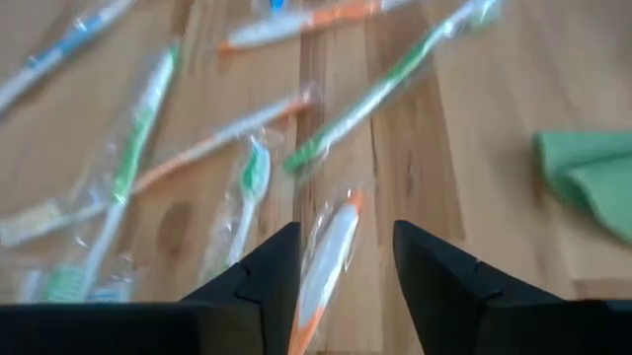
whether point x=511, y=185 is farther from the viewer than point x=535, y=75
Return a boolean.
false
Next, the distance between point x=535, y=75 and point x=511, y=185. Report lengths in metres.
about 0.08 m
Identify the one closer to the camera: point x=594, y=292 or point x=80, y=226.
point x=594, y=292
